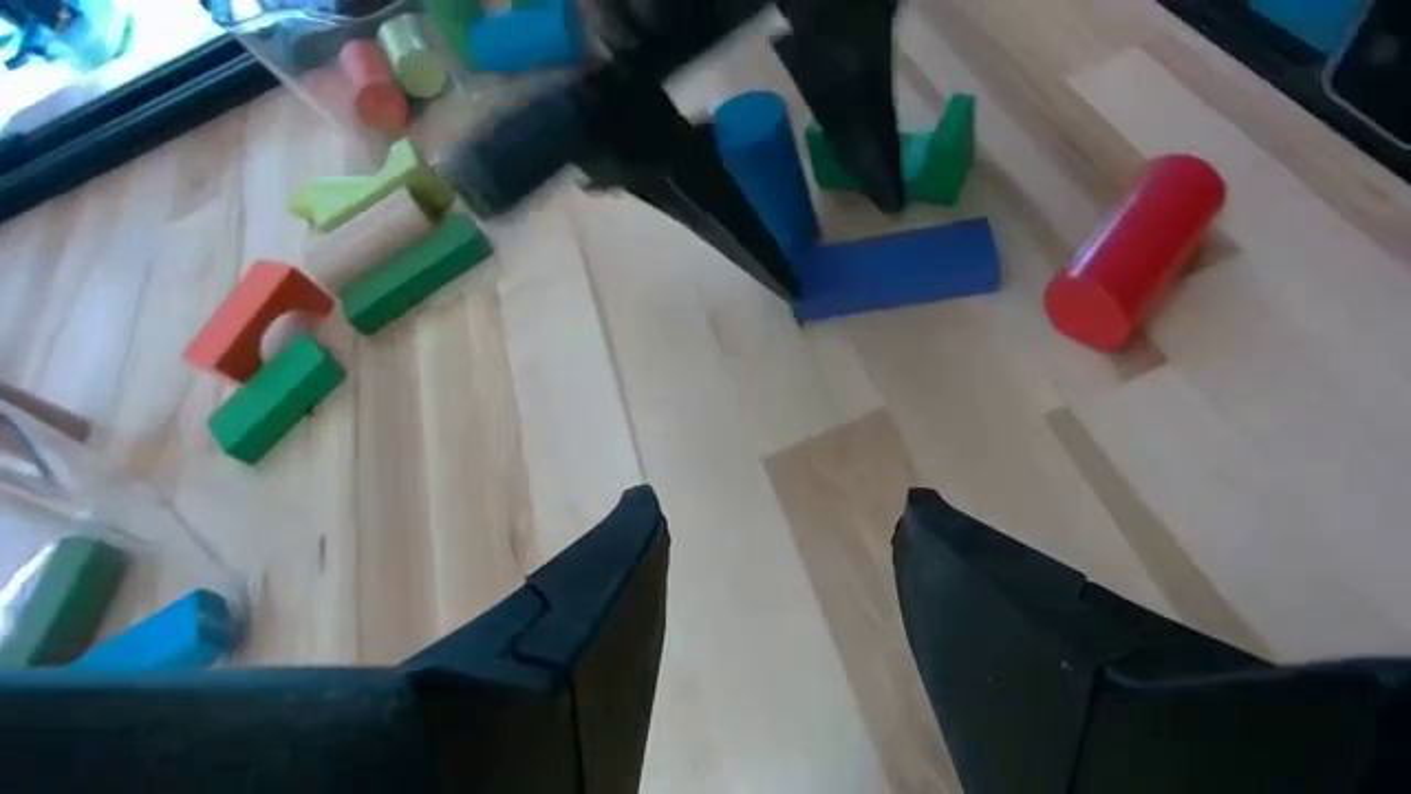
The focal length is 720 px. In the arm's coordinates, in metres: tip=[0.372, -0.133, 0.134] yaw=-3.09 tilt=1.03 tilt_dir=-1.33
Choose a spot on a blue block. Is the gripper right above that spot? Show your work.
Blue block: at (922, 265)
Going straight down, the gripper lands at: (878, 719)
Error right in the image: about 0.039 m
Error up in the image: about 0.142 m
Image right, in the arm's axes = (cos(yaw), sin(yaw)) = (cos(-3.09), sin(-3.09)) = (-0.999, -0.052)
Image up, in the arm's axes = (-sin(yaw), cos(yaw)) = (0.052, -0.999)
Move = error right * image right + error up * image up = 0.039 * (-0.999, -0.052) + 0.142 * (0.052, -0.999) = (-0.032, -0.144) m
New position = tip + move = (0.372, -0.133) + (-0.032, -0.144) = (0.340, -0.277) m
Distance to move = sqrt((-0.032)^2 + (-0.144)^2) = 0.148 m
Lined up (within 0.02 m)? 0.148 >= 0.02, so no
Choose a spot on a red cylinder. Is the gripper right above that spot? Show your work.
Red cylinder: at (1105, 294)
Going straight down, the gripper lands at: (878, 719)
Error right in the image: about 0.088 m
Error up in the image: about 0.106 m
Image right, in the arm's axes = (cos(yaw), sin(yaw)) = (cos(-3.09), sin(-3.09)) = (-0.999, -0.052)
Image up, in the arm's axes = (-sin(yaw), cos(yaw)) = (0.052, -0.999)
Move = error right * image right + error up * image up = 0.088 * (-0.999, -0.052) + 0.106 * (0.052, -0.999) = (-0.082, -0.110) m
New position = tip + move = (0.372, -0.133) + (-0.082, -0.110) = (0.290, -0.243) m
Distance to move = sqrt((-0.082)^2 + (-0.110)^2) = 0.137 m
Lined up (within 0.02 m)? 0.137 >= 0.02, so no
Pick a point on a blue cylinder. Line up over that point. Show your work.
Blue cylinder: at (757, 146)
Going straight down, the gripper lands at: (878, 719)
Error right in the image: about -0.007 m
Error up in the image: about 0.168 m
Image right, in the arm's axes = (cos(yaw), sin(yaw)) = (cos(-3.09), sin(-3.09)) = (-0.999, -0.052)
Image up, in the arm's axes = (-sin(yaw), cos(yaw)) = (0.052, -0.999)
Move = error right * image right + error up * image up = -0.007 * (-0.999, -0.052) + 0.168 * (0.052, -0.999) = (0.016, -0.167) m
New position = tip + move = (0.372, -0.133) + (0.016, -0.167) = (0.388, -0.300) m
Distance to move = sqrt(0.016^2 + (-0.167)^2) = 0.168 m
Lined up already (within 0.02 m)? 0.168 >= 0.02, so no
